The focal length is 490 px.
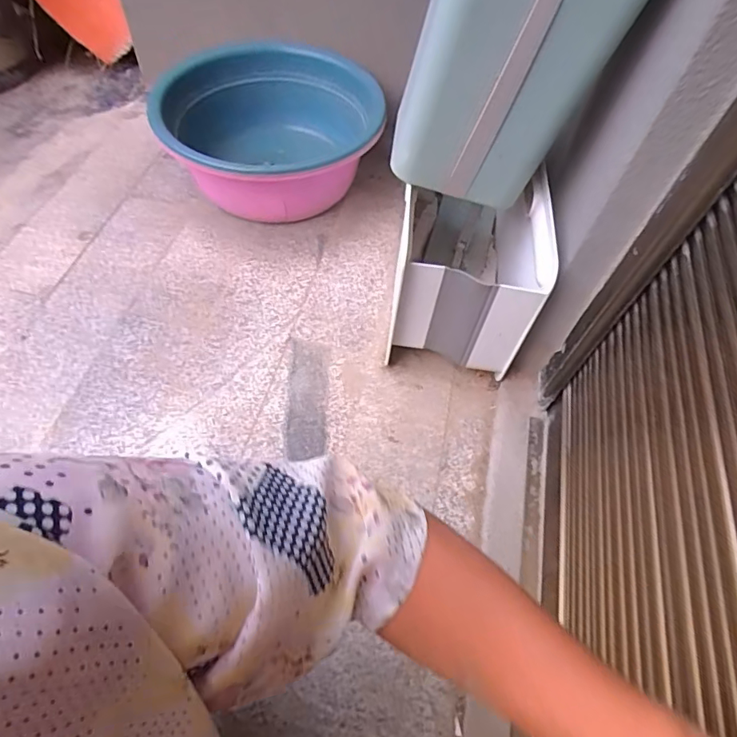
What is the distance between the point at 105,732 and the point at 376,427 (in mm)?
616

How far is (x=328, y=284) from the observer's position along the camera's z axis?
3.163 feet

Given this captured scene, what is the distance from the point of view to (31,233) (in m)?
0.96

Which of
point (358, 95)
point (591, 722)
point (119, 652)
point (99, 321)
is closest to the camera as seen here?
point (119, 652)

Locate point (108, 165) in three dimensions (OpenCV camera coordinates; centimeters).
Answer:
(-59.1, -46.1, 110.7)

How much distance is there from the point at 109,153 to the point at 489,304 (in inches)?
38.99

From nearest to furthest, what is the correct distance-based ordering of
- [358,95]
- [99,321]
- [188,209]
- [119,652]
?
[119,652] → [99,321] → [188,209] → [358,95]

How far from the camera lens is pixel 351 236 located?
1.04 m

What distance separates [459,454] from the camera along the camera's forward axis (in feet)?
2.57

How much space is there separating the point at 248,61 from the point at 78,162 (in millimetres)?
437

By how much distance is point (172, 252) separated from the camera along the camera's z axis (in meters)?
0.97

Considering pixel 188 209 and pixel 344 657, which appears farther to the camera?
pixel 188 209

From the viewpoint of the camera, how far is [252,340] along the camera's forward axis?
87.8 cm

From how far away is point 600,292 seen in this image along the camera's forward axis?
0.65 m

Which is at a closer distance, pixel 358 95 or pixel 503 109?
pixel 503 109

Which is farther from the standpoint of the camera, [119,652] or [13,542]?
[119,652]

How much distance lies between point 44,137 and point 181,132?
49.9cm

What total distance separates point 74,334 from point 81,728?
79.9 centimetres

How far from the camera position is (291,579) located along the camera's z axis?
9.66 inches

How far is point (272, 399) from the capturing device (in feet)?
2.68

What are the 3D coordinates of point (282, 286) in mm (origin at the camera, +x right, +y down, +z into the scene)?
(-169, -161, 957)

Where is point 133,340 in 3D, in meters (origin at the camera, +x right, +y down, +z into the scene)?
(-0.412, -0.050, 0.855)

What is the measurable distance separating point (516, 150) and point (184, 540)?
2.077 feet
